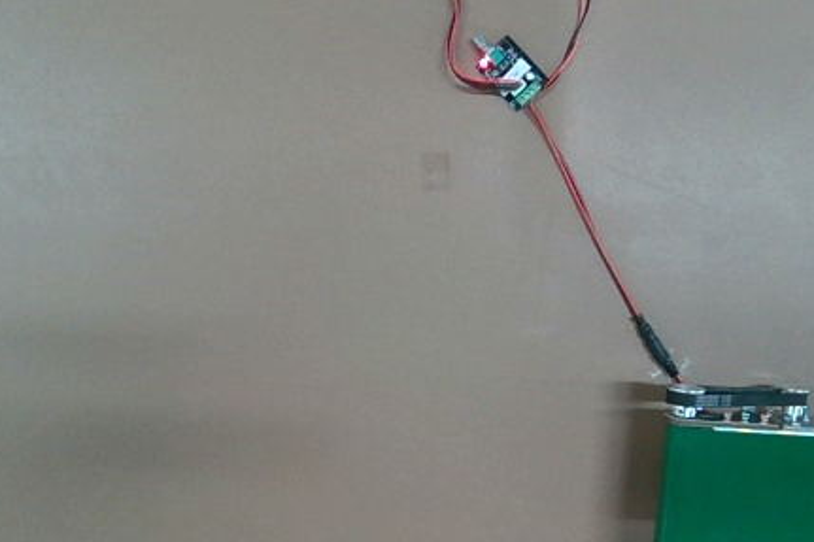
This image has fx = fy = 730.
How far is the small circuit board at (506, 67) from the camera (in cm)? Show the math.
Real span ≈ 6.2 cm
Endpoints: (478, 39), (534, 95)
Span in the image = √((534 - 478)² + (95 - 39)²) = 79 px
Distance from the camera = focal length · real span / span in the image = 730 · 6.2 / 79 = 57.3 cm
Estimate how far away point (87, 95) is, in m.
0.57
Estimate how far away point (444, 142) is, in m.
0.58
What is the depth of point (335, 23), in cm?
56.7
